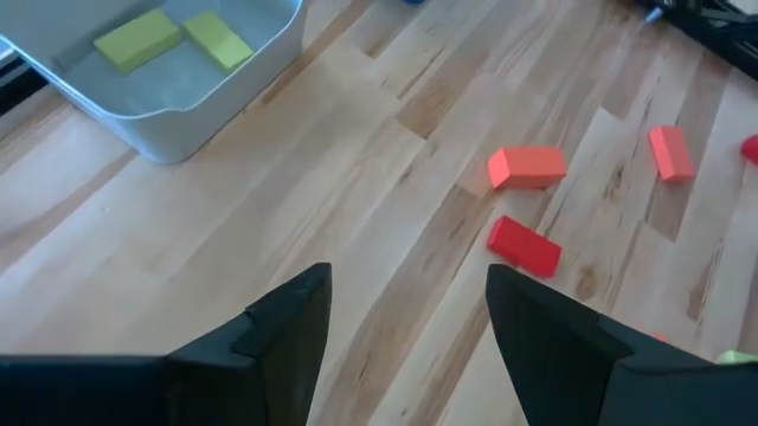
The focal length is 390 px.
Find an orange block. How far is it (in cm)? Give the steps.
Location: (525, 166)
Edge pixels: (488, 168), (565, 166)
Size in pixels = sqrt((565 - 488)^2 + (168 - 166)^2) = 77 px
Real size ≈ 6.9 cm
Depth = focal length * real size / size in pixels = 390 * 6.9 / 77 = 34.9 cm
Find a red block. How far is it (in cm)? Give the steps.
Location: (516, 243)
Edge pixels: (491, 230), (557, 266)
Size in pixels = sqrt((557 - 491)^2 + (266 - 230)^2) = 75 px
Real size ≈ 6.4 cm
Depth = focal length * real size / size in pixels = 390 * 6.4 / 75 = 33.3 cm
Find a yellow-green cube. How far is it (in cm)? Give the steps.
Location: (148, 34)
Edge pixels: (108, 58), (172, 22)
Size in pixels = sqrt((172 - 108)^2 + (58 - 22)^2) = 73 px
Real size ≈ 5.9 cm
Depth = focal length * real size / size in pixels = 390 * 5.9 / 73 = 31.5 cm
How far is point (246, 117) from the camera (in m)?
0.334
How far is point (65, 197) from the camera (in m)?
0.282
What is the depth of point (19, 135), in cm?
28.9
